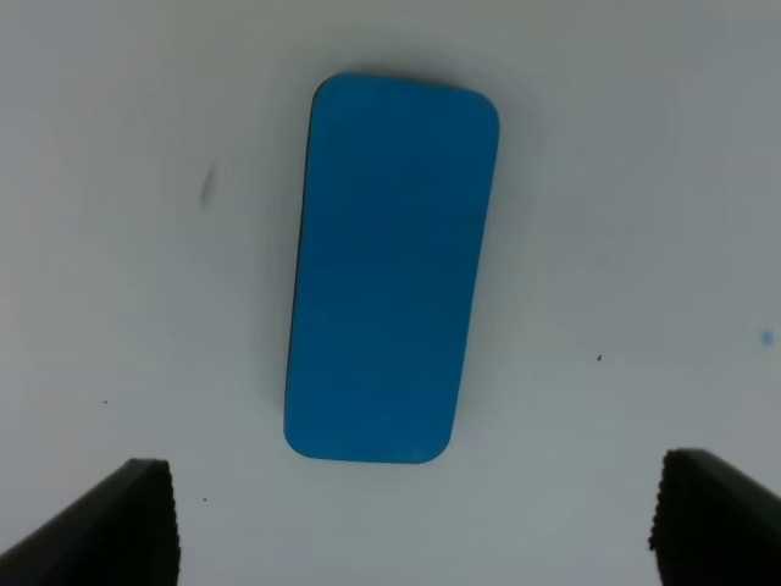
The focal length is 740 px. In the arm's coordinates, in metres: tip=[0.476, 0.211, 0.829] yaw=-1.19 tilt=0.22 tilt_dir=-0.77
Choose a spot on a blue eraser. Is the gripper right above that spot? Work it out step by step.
Blue eraser: pixel (391, 270)
Where the gripper would land: (348, 320)
Gap right in the image ≈ 0.012 m
Gap up in the image ≈ 0.014 m
Image right, in the arm's axes = (cos(yaw), sin(yaw)) = (cos(-1.19), sin(-1.19)) = (0.372, -0.928)
Image up, in the arm's axes = (-sin(yaw), cos(yaw)) = (0.928, 0.372)
Move = gap right × image right + gap up × image up = 0.012 × (0.372, -0.928) + 0.014 × (0.928, 0.372) = (0.017, -0.006) m
Target = tip + move = (0.476, 0.211) + (0.017, -0.006) = (0.493, 0.205) m
Length of the move = √(0.017² + (-0.006)²) = 0.018 m
Lined up (within 0.02 m)? 0.018 < 0.02, so yes
